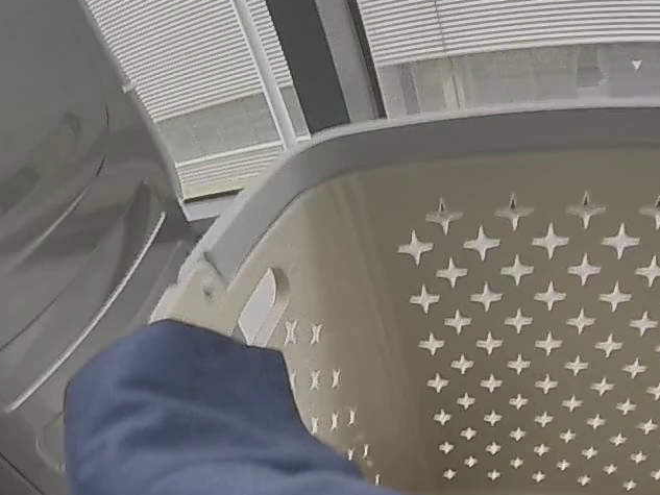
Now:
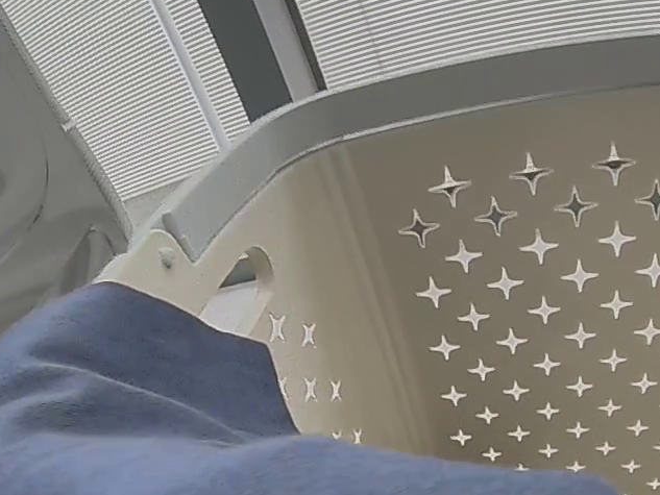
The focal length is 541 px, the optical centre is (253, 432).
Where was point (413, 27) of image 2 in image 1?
[465, 4]
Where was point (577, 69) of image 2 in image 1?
[565, 129]
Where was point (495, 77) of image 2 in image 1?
[496, 128]
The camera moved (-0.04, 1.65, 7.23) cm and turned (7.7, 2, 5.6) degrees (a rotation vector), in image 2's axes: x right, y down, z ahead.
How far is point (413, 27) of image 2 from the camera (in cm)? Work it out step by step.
In image 1: (465, 4)
Lens distortion: too large to triangulate
Depth ≈ 61.4 cm
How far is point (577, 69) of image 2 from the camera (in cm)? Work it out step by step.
In image 1: (565, 129)
Lens distortion: too large to triangulate
Depth ≈ 17.6 cm
